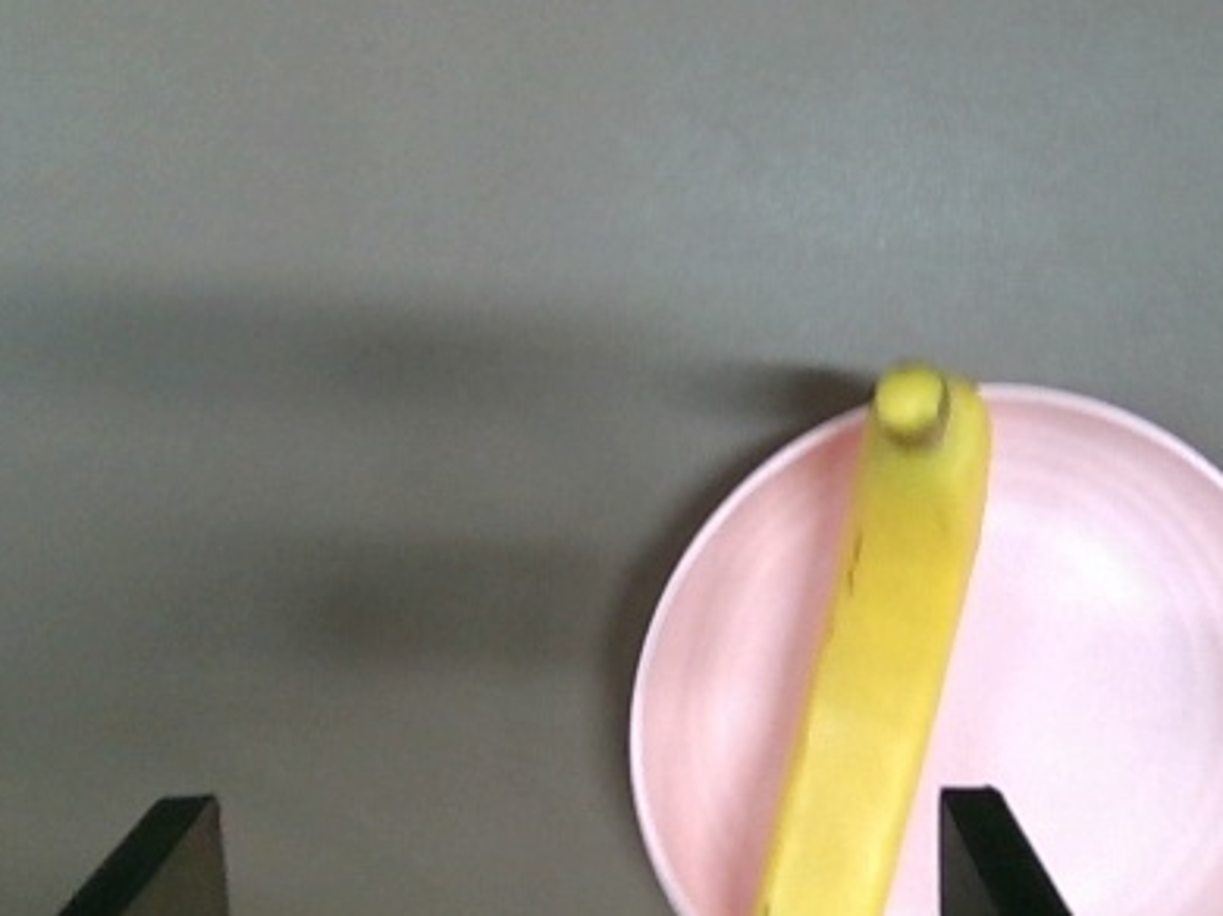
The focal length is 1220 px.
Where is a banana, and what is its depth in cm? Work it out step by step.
Pixel: (885, 682)
Edges: (805, 704), (930, 733)
Span in the image = √((930 - 805)² + (733 - 704)²) = 128 px
Actual span ≈ 3.3 cm
Depth = focal length · actual span / span in the image = 1220 · 3.3 / 128 = 31.5 cm
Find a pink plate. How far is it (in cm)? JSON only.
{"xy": [1136, 654], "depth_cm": 35.2}
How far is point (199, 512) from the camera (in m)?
0.36
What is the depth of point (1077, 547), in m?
0.35
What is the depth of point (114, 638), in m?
0.36
